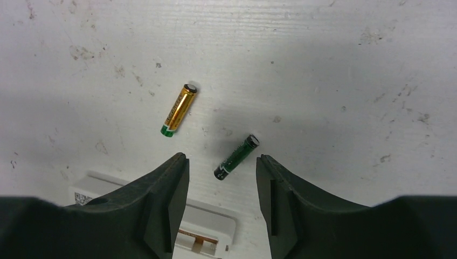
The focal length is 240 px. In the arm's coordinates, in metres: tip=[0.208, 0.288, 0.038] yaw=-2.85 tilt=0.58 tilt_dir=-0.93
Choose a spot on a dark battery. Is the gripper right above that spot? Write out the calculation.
Dark battery: at (251, 143)
Where the gripper would land: (231, 140)
Gap right in the picture ≈ 0.016 m
Gap up in the picture ≈ 0.001 m
Picture right, in the arm's axes = (cos(yaw), sin(yaw)) = (cos(-2.85), sin(-2.85)) = (-0.958, -0.287)
Picture up, in the arm's axes = (-sin(yaw), cos(yaw)) = (0.287, -0.958)
Move = gap right * picture right + gap up * picture up = 0.016 * (-0.958, -0.287) + 0.001 * (0.287, -0.958) = (-0.015, -0.006) m
Target = tip + move = (0.208, 0.288) + (-0.015, -0.006) = (0.193, 0.282) m
Length of the move = sqrt((-0.015)^2 + (-0.006)^2) = 0.016 m
Lined up (within 0.02 m)? 0.016 < 0.02, so yes
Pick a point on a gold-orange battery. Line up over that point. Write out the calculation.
Gold-orange battery: at (187, 94)
Where the gripper would land: (231, 140)
Gap right in the picture ≈ -0.029 m
Gap up in the picture ≈ 0.035 m
Picture right, in the arm's axes = (cos(yaw), sin(yaw)) = (cos(-2.85), sin(-2.85)) = (-0.958, -0.287)
Picture up, in the arm's axes = (-sin(yaw), cos(yaw)) = (0.287, -0.958)
Move = gap right * picture right + gap up * picture up = -0.029 * (-0.958, -0.287) + 0.035 * (0.287, -0.958) = (0.038, -0.025) m
Target = tip + move = (0.208, 0.288) + (0.038, -0.025) = (0.246, 0.263) m
Length of the move = sqrt(0.038^2 + (-0.025)^2) = 0.045 m
Lined up already (within 0.02 m)? 0.045 >= 0.02, so no
